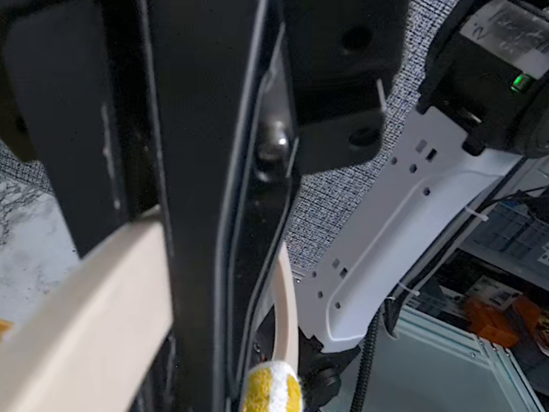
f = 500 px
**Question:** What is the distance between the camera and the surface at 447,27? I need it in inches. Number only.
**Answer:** 14.6

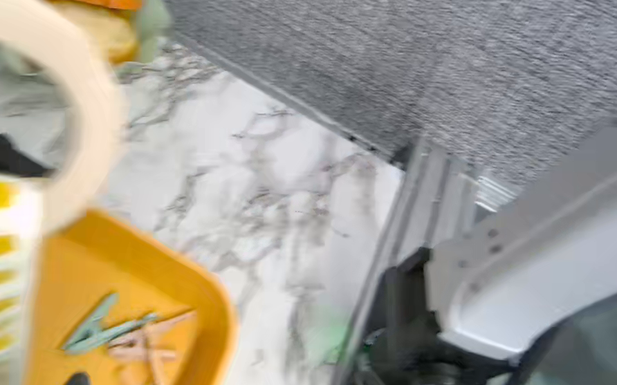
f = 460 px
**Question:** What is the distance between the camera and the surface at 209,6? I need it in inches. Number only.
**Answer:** 24.8

